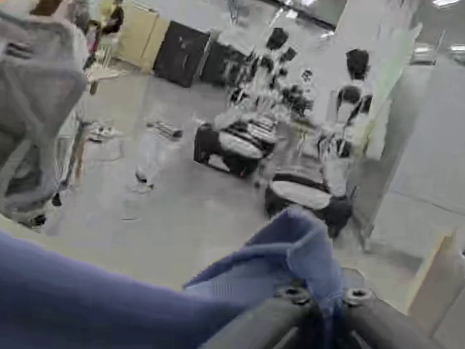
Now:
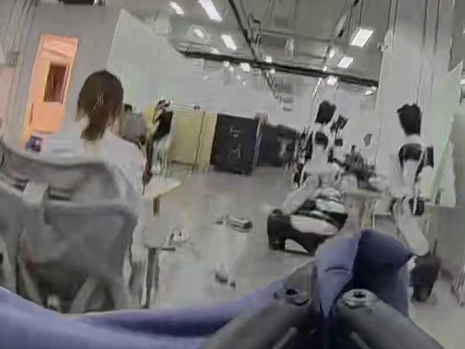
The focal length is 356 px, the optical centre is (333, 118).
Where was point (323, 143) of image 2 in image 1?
[267, 68]
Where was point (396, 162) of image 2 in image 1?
[333, 101]
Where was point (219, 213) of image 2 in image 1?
[151, 117]
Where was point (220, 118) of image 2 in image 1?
[173, 26]
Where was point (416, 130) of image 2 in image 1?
[360, 75]
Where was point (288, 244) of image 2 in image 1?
[212, 159]
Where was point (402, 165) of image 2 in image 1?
[339, 105]
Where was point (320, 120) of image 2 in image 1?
[270, 45]
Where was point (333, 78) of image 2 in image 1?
[293, 12]
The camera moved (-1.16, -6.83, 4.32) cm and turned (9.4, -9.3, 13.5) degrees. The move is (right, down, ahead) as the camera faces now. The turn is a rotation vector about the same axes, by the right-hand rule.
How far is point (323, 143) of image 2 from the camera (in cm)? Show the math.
Same point in image 1: (267, 68)
Lens distortion: small
Without the rotation = (267, 68) rotated by (-9.4, 9.3, -13.5) degrees = (323, 136)
Disparity in y = 136 - 143 = -7 px, too small to triangulate
Depth ≈ 349.8 cm
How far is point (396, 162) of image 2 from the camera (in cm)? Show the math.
Same point in image 1: (333, 101)
Lens distortion: small
Without the rotation = (333, 101) rotated by (-9.4, 9.3, -13.5) degrees = (394, 153)
Disparity in y = 153 - 162 = -9 px, too small to triangulate
Depth ≈ 273.7 cm
